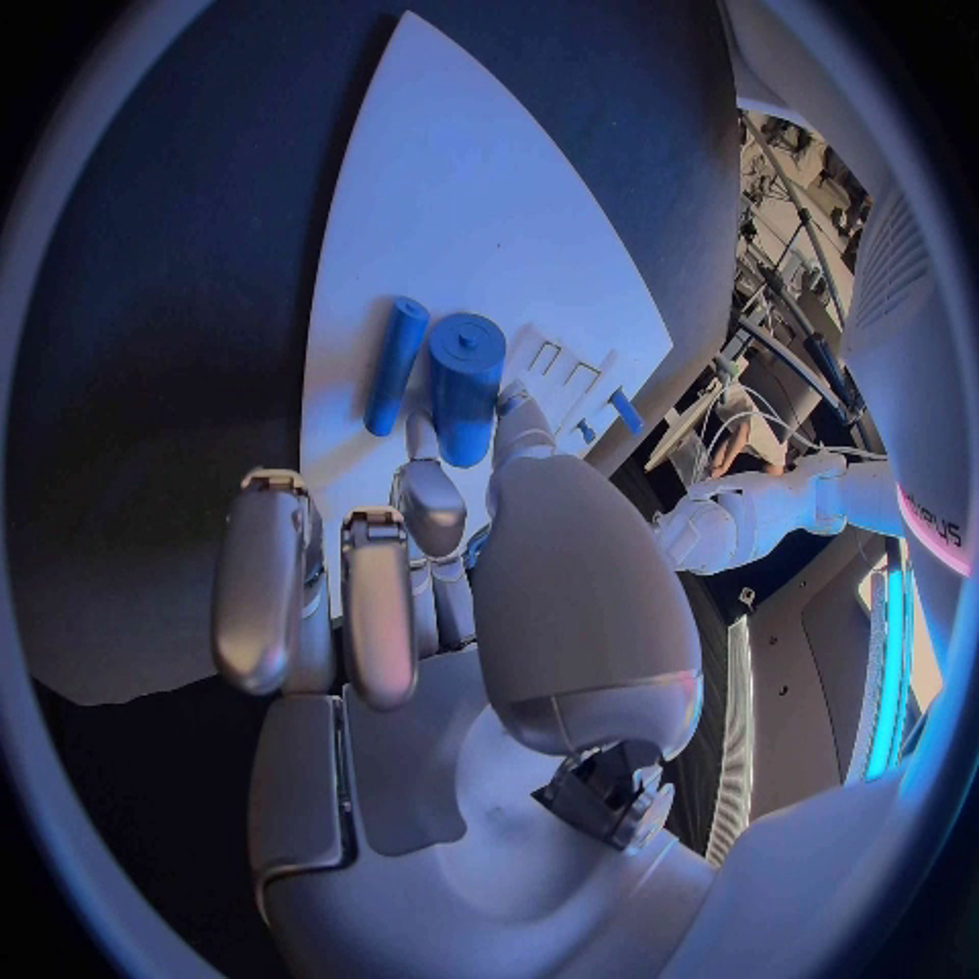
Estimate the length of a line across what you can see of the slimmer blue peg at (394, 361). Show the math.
Physical span ≈ 4.9 cm
Edges: (371, 431), (415, 300)
Apparent span = √((415 - 371)² + (431 - 300)²) = 138 px
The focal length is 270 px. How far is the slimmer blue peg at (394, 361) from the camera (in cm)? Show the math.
Depth = focal length · physical span / apparent span = 270 · 4.9 / 138 = 9.6 cm
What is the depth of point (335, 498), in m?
0.153
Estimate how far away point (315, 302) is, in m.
0.076
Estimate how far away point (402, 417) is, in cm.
14.1
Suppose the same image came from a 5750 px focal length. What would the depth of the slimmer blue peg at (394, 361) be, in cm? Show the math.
Depth = focal length · physical span / apparent span = 5750 · 4.9 / 138 = 204.2 cm
